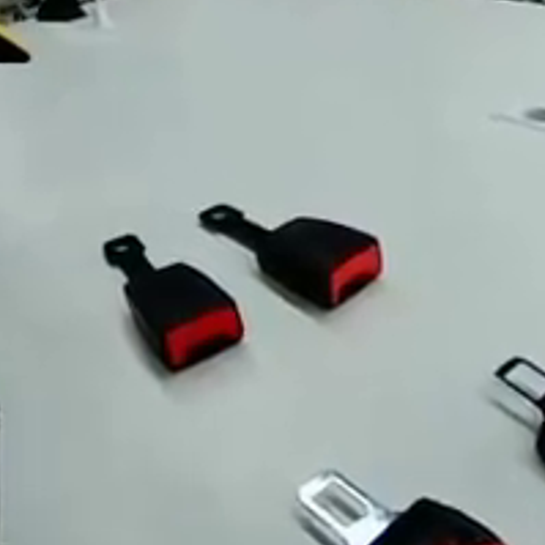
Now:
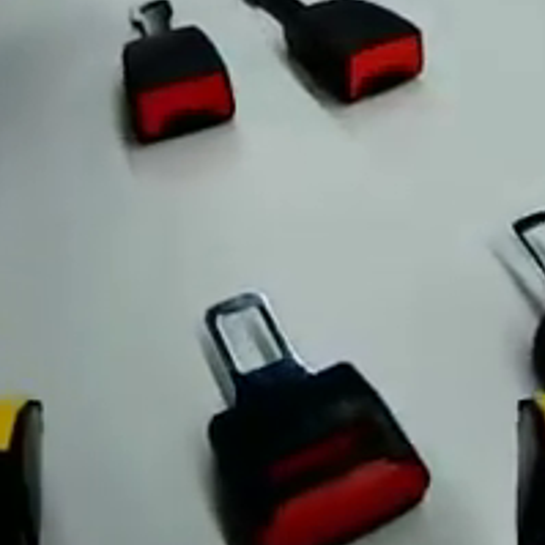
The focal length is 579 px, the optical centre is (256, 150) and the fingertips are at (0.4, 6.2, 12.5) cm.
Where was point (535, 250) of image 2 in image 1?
[518, 386]
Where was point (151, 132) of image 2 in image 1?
[178, 362]
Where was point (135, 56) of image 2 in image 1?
[141, 299]
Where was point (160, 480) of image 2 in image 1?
out of view
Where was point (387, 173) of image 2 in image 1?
[380, 359]
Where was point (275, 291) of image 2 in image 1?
[340, 464]
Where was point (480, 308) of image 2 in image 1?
[488, 440]
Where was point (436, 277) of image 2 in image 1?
[447, 428]
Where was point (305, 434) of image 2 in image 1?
out of view
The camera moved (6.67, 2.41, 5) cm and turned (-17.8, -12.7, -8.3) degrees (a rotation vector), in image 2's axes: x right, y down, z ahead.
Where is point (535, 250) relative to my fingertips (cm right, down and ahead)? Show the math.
In image 1: (518, 386)
Lens distortion: too large to triangulate
Depth ≈ 18.8 cm
Right of the camera ≈ 10.0 cm
Down from the camera ≈ 3.6 cm
Offset = (right, down, depth) − fingertips = (10.0, 3.6, 18.8) − (0.4, 6.2, 12.5) = (9.6, -2.6, 6.3) cm
Is that point where the fingertips would close? no
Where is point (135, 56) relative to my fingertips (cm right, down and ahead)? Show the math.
In image 1: (141, 299)
Lens distortion: small
Without the rotation = (141, 299) rotated by (17.8, 12.7, 8.3) degrees = (266, 107)
Parallax in x = 266 − 135 = 131 px
Pixels from centre = 266 − 256 = 10 px
Depth = (focal length × move right − pixels from centre × move ahead) ÷ parallax = (579 × 6.67 − 10 × 5) ÷ 131 = (3861.93 − 50) ÷ 131 = 3811.93 ÷ 131 = 29.1 cm
Right of the camera ≈ -6.2 cm
Down from the camera ≈ -4.9 cm
Offset = (right, down, depth) − fingertips = (-6.2, -4.9, 29.1) − (0.4, 6.2, 12.5) = (-6.6, -11.1, 16.6) cm
Is that point where the fingertips would close? no
